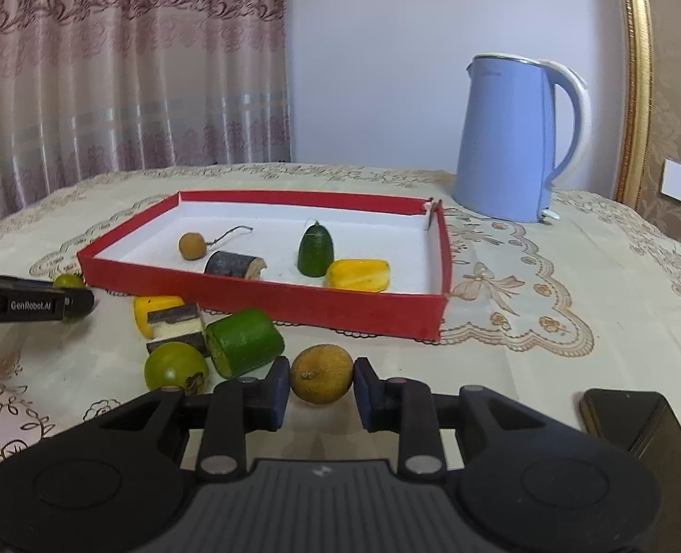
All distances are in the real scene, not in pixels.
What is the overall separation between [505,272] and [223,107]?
4.016 ft

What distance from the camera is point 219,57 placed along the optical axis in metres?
1.056

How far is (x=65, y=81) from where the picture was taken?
0.673m

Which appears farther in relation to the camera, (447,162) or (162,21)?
(447,162)

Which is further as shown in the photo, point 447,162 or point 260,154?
point 260,154

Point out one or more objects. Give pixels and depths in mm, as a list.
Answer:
- green round fruit [175,369]: 155 mm
- green cylinder [244,341]: 181 mm
- brown round fruit [321,374]: 132 mm
- blue kettle [515,142]: 399 mm

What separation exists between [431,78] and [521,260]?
0.989m

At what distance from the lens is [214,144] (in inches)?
46.67

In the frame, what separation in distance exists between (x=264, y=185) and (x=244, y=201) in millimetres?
158

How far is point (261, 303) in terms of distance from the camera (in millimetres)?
228

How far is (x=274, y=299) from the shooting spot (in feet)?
0.733

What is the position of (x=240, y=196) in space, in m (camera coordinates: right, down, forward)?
(-0.119, -0.097, 0.401)

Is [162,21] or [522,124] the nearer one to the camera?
[522,124]

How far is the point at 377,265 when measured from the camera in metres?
0.260

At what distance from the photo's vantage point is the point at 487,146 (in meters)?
0.423

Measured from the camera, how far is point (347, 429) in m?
0.161

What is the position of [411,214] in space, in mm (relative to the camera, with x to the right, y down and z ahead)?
(78, -67, 372)

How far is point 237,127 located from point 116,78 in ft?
1.785
